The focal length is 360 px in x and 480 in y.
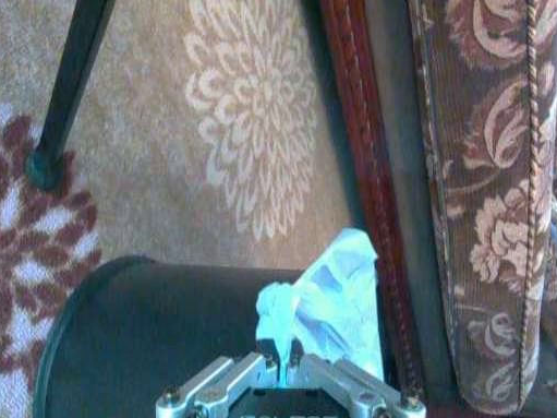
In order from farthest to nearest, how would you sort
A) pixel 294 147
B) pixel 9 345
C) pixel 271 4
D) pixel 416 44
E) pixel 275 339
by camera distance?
pixel 294 147 > pixel 271 4 > pixel 416 44 > pixel 9 345 > pixel 275 339

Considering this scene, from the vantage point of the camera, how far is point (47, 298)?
1.130ft

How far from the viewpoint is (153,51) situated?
0.467 metres

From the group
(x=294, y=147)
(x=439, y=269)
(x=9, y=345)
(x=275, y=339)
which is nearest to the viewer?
(x=275, y=339)

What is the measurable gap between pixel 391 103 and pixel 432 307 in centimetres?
49.6

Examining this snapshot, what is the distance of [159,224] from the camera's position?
0.471m

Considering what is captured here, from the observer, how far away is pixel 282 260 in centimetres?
74.8

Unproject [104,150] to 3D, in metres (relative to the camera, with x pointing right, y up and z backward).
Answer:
(-0.203, 0.051, -0.403)

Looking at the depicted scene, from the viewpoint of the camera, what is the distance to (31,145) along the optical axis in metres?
0.338

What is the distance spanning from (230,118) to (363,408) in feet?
1.697

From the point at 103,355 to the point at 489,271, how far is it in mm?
819

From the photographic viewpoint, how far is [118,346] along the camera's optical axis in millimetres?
310

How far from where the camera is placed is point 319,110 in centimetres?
90.3

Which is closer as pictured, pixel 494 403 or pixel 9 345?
pixel 9 345

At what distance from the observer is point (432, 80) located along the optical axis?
662mm

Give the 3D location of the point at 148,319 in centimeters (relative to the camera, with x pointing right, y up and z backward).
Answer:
(-11.9, -7.5, -31.3)

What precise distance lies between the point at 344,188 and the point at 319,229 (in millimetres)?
188

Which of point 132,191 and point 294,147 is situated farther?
point 294,147

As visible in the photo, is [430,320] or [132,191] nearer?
[132,191]

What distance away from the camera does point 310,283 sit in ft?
0.693

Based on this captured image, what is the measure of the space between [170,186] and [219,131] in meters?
0.127

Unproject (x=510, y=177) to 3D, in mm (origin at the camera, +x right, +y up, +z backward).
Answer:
(451, 45, -712)

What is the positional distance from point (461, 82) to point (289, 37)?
0.345 meters
